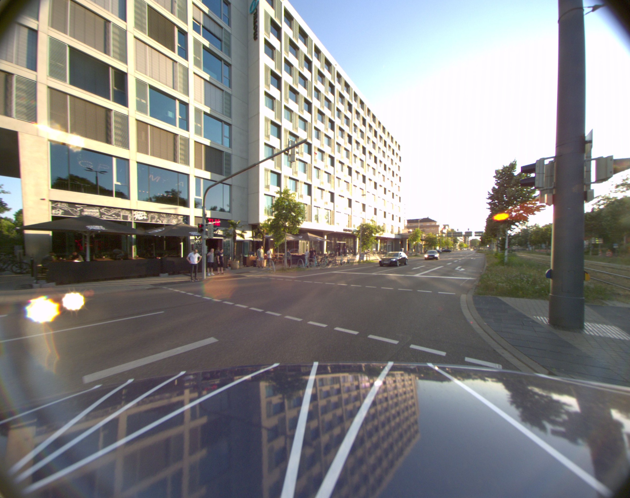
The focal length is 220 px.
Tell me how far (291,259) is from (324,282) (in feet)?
23.4

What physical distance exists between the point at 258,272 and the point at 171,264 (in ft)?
18.4

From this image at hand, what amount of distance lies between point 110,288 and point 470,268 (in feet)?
77.9

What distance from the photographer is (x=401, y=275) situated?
14086 millimetres

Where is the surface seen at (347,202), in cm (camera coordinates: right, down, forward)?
(547, -850, 3827)

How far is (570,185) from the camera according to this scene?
3902 mm

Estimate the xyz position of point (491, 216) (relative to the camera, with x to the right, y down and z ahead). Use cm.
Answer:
(1342, -271, 1695)

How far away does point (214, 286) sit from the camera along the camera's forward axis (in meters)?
11.4

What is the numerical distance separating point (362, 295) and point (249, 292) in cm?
469

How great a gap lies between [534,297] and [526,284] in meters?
0.44

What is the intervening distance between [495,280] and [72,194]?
24291 millimetres

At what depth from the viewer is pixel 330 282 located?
1174cm

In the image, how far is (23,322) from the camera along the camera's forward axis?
5656mm

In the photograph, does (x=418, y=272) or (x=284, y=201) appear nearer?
(x=418, y=272)

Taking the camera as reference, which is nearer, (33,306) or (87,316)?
(87,316)

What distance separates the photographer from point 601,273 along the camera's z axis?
44.2ft

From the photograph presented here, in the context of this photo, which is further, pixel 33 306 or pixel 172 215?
pixel 172 215

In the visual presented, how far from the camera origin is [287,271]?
17368 millimetres

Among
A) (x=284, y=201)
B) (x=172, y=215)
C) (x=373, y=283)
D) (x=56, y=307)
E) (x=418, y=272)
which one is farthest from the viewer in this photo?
(x=172, y=215)

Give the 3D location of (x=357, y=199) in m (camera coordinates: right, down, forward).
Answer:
(7.61, -9.62, 41.08)

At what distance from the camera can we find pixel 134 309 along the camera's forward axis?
6.84 metres

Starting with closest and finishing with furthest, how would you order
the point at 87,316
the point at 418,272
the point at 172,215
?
1. the point at 87,316
2. the point at 418,272
3. the point at 172,215

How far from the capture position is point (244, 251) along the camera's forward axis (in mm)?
25031
